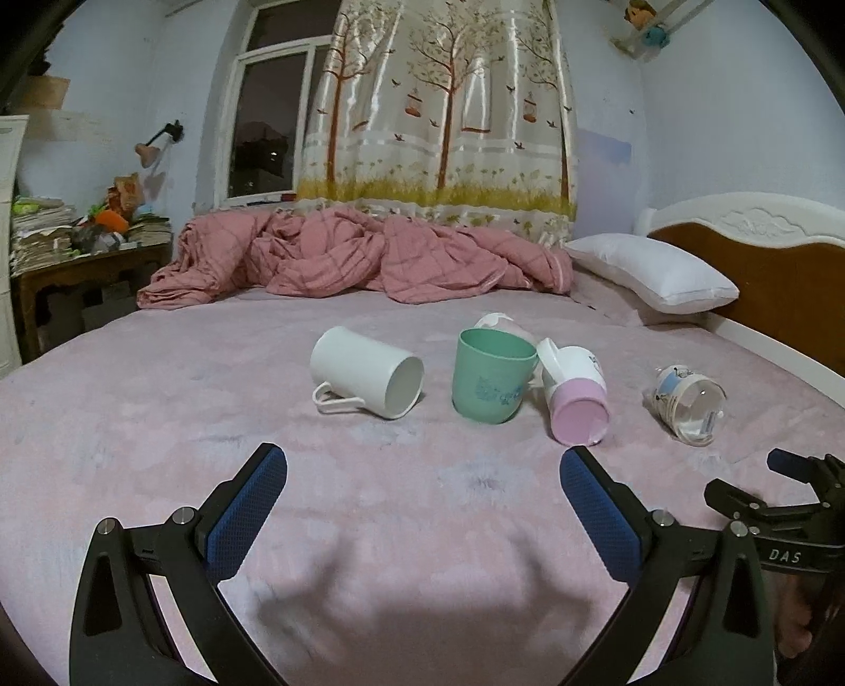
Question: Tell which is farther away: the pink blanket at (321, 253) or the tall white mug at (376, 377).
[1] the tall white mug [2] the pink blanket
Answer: 2

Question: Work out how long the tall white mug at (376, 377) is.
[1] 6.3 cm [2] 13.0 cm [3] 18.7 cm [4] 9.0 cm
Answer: 2

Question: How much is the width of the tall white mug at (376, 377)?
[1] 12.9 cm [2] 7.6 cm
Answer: 2

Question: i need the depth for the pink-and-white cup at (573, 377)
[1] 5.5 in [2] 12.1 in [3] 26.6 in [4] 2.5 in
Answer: 2

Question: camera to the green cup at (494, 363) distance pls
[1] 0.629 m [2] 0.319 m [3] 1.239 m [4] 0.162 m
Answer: 2

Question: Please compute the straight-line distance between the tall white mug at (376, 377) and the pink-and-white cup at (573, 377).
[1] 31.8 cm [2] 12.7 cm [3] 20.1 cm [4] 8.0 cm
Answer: 3

